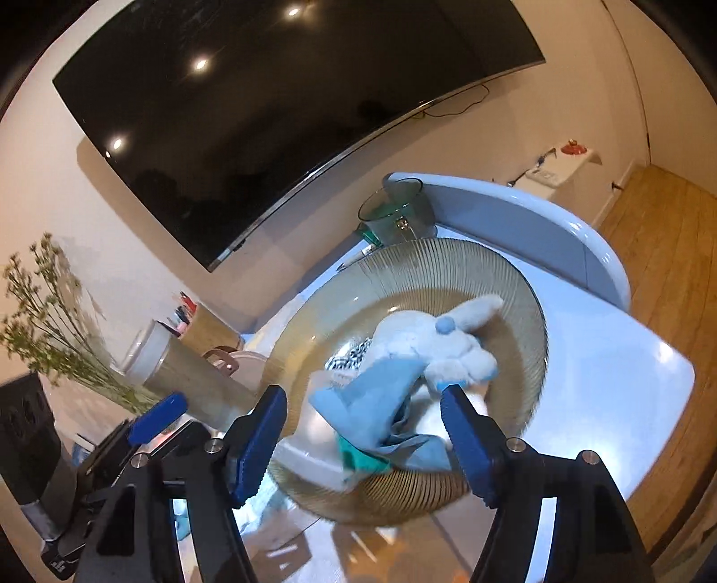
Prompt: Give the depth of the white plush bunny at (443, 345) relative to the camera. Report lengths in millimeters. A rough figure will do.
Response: 208 millimetres

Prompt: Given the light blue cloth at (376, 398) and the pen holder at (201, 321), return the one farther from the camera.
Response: the pen holder

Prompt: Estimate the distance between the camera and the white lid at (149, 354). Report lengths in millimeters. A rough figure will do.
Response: 211 millimetres

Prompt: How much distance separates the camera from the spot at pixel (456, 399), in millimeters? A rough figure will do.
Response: 99 millimetres

